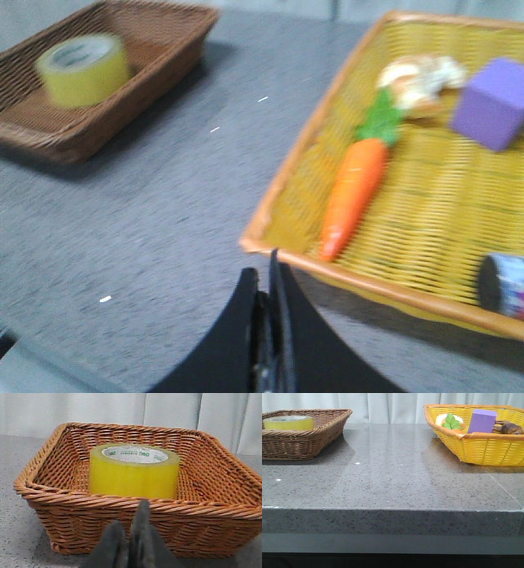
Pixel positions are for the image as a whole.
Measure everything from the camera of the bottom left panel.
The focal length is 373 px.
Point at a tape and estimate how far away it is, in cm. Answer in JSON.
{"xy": [133, 469], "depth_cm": 40.7}
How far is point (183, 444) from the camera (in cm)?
62.2
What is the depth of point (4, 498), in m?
0.455
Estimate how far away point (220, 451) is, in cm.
51.0
